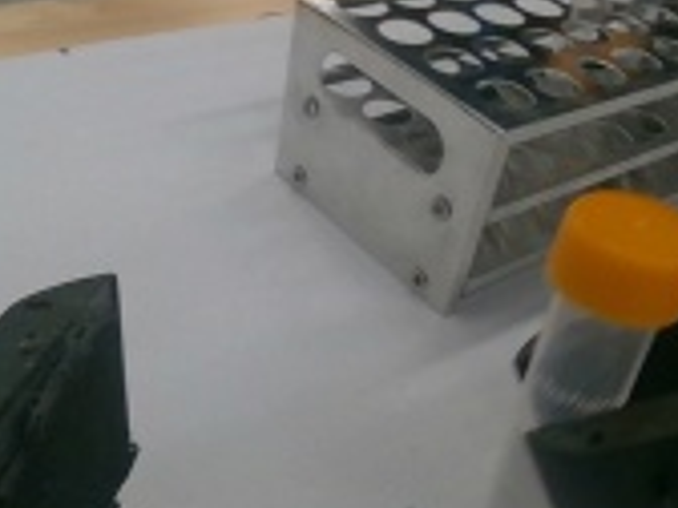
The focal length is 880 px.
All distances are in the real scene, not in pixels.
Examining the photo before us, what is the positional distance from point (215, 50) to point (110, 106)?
0.260 feet

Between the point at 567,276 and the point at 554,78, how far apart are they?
184 millimetres

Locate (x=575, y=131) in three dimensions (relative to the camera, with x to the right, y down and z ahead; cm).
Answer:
(7.7, -4.0, 29.2)

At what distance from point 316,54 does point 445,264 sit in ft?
0.291

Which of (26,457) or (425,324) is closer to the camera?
(26,457)

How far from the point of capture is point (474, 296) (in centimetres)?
31.6

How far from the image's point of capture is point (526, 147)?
27.9 centimetres

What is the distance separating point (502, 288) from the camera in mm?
322

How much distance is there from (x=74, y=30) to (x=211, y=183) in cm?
18.8

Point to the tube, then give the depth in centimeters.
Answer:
(575, 385), 14.0 centimeters

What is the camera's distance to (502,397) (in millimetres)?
277

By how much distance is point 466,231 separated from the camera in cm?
28.3

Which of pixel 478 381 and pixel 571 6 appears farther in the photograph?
pixel 571 6

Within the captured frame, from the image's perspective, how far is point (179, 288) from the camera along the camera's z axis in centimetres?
29.4

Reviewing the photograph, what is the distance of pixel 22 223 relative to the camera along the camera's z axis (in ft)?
1.011

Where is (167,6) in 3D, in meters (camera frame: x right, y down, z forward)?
(-0.100, -0.144, 0.522)

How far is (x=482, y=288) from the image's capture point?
320 millimetres

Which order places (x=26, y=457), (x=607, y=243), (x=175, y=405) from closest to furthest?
(x=26, y=457), (x=607, y=243), (x=175, y=405)
